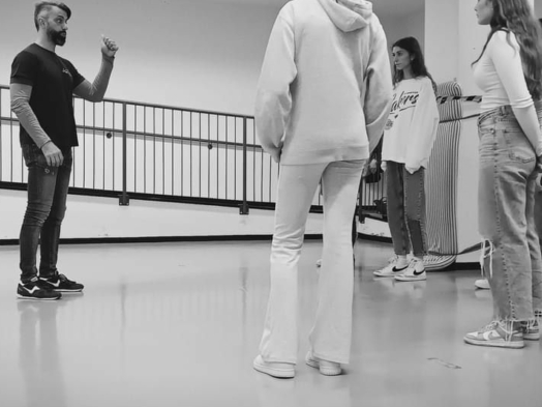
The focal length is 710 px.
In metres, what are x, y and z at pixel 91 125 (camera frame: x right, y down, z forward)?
(-2.25, -0.97, 8.82)

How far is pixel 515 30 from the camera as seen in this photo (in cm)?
272

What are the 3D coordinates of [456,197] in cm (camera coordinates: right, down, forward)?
(135, -5, 514)

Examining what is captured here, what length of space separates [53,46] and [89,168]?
204 inches

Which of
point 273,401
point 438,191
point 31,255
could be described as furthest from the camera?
point 438,191

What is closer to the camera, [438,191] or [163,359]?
[163,359]

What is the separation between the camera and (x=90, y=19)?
8877mm

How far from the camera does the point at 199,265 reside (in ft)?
17.9

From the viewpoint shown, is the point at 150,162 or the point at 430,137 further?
the point at 150,162

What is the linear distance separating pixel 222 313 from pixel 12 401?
1486 mm

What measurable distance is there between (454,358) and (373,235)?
18.1 ft

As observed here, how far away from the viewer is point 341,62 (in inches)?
90.8

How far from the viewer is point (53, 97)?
11.9 ft

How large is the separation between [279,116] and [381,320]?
1.40 metres

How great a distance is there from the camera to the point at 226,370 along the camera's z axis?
2.43 meters

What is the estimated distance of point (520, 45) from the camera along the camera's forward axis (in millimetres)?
2707

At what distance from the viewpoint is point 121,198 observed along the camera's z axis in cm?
738

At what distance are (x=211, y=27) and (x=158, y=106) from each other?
1.79 m

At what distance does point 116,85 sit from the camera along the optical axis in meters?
9.01

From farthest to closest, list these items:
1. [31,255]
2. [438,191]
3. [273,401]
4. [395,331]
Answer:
1. [438,191]
2. [31,255]
3. [395,331]
4. [273,401]

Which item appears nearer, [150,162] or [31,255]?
[31,255]

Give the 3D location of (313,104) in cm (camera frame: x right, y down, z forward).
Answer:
(14, -32, 229)

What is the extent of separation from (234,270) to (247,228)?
293cm
